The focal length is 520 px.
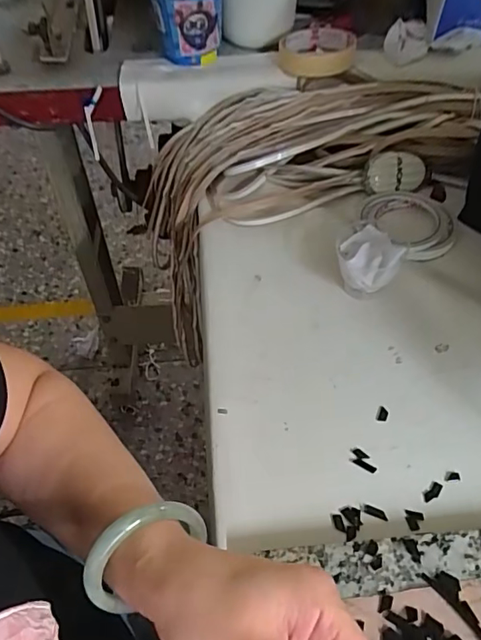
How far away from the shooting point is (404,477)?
39.0 cm

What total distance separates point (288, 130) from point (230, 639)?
0.548m

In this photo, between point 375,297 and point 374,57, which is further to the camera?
point 374,57

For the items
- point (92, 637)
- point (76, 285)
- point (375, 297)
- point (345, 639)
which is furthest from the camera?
point (76, 285)

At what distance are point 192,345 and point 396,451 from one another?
47.6 cm

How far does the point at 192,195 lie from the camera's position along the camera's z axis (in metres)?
0.647

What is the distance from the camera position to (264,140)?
63.0cm

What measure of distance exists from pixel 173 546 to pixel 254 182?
1.549ft

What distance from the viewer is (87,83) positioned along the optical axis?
720mm

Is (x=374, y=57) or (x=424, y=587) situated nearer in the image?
(x=424, y=587)

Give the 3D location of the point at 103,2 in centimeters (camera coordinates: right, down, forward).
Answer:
(-20.6, -45.1, 94.0)

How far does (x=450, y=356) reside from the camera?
18.49 inches

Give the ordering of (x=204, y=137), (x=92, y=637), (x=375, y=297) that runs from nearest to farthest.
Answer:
(x=92, y=637), (x=375, y=297), (x=204, y=137)

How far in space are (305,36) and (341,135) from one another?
144 mm

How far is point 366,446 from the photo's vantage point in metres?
0.410

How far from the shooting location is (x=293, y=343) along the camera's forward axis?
1.597 ft

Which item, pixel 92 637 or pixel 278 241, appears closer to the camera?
pixel 92 637

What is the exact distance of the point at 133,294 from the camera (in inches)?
60.65

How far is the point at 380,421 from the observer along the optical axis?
1.398 feet

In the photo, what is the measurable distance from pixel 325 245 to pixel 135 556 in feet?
1.329

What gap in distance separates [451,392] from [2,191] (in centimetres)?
191.6

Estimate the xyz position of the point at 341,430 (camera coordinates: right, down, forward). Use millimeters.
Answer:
(84, 96, 421)

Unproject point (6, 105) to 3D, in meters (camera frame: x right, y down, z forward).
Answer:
(-0.282, -0.240, 0.717)
